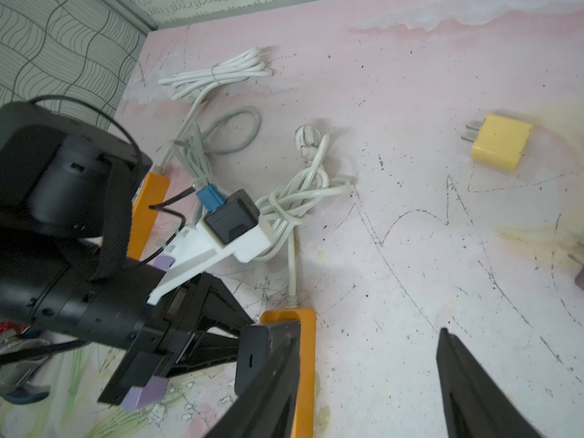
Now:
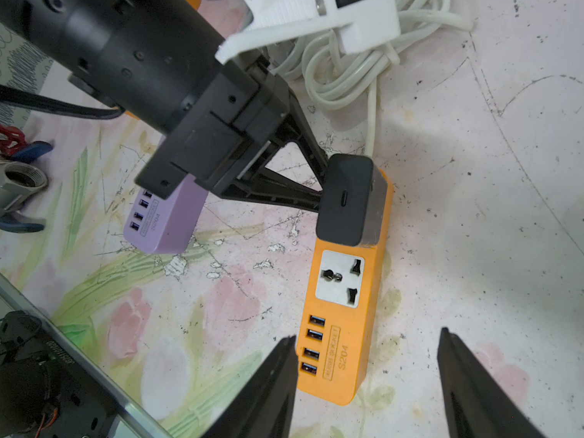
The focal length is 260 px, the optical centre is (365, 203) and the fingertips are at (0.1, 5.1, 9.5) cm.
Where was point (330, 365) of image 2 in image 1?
out of view
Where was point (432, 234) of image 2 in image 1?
[347, 351]
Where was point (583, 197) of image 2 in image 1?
[445, 303]
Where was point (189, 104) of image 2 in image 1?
[136, 331]
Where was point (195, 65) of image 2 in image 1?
[136, 310]
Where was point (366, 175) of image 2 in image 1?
[263, 339]
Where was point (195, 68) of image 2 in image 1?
[136, 311]
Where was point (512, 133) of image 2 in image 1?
[391, 258]
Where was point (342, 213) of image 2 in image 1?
[250, 373]
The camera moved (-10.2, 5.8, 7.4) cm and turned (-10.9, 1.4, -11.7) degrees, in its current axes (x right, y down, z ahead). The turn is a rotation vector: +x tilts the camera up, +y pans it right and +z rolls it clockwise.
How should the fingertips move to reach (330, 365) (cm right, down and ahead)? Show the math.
Match in image 1: out of view, so can't triangulate
Depth ≈ 18.5 cm
Right of the camera ≈ -2.5 cm
Down from the camera ≈ 10.8 cm
Offset = (right, down, depth) - fingertips = (-2.5, 10.8, 18.5) - (0.1, 5.1, 9.5) = (-2.6, 5.7, 9.0) cm
Between the fingers? no
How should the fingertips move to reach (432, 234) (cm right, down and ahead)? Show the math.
Match in image 1: (347, 351)
Lens distortion: small
Without the rotation = (347, 351) rotated by (10.9, -1.4, 11.7) degrees = (320, 285)
Disparity in x = 320 - 432 = -112 px
Pixels from centre = 320 - 365 = -45 px
Depth = (focal length * move right - pixels from centre * move ahead) / disparity = (260 * (-10.2) - (-45) * 7.4) / (-112) = (-2652 - (-333)) / (-112) = -2319 / (-112) = 20.7 cm
Right of the camera ≈ 5.4 cm
Down from the camera ≈ 2.3 cm
Offset = (right, down, depth) - fingertips = (5.4, 2.3, 20.7) - (0.1, 5.1, 9.5) = (5.3, -2.8, 11.2) cm
Between the fingers? no
